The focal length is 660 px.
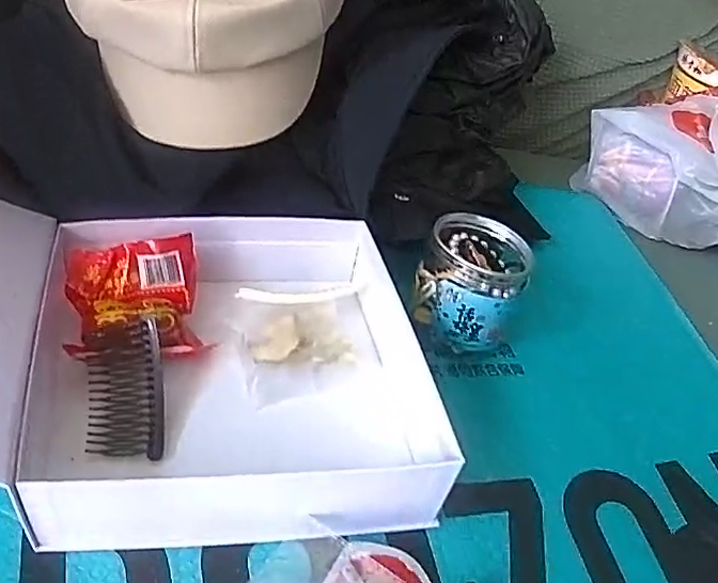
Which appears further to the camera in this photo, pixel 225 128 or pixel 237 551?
pixel 225 128

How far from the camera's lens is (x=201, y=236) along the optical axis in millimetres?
512

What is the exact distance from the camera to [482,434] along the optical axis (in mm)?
476

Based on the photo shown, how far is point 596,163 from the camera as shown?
819 millimetres

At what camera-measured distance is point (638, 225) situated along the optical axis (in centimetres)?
82.2

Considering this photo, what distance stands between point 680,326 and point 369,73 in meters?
0.41

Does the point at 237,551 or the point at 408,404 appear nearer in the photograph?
the point at 237,551

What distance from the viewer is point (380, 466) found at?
16.66 inches

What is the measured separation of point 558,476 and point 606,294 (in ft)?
0.88

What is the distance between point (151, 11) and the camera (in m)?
0.39

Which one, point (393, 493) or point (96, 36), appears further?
point (96, 36)

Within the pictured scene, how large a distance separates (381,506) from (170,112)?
1.008ft

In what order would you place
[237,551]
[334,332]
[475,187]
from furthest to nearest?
[475,187] > [334,332] > [237,551]

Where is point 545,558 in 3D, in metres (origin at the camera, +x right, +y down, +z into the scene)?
(0.129, 0.170, 0.400)

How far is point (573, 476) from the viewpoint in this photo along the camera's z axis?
462mm

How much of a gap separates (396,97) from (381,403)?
0.24 m

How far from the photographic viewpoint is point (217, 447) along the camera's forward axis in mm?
408

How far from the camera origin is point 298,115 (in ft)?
1.62

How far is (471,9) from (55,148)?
41.2 cm

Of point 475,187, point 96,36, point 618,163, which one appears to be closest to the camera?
point 96,36

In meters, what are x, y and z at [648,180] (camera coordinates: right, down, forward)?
(0.370, -0.154, 0.783)

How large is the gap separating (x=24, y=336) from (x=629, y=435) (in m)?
0.46

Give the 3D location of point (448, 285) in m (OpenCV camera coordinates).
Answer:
(0.068, -0.006, 0.502)
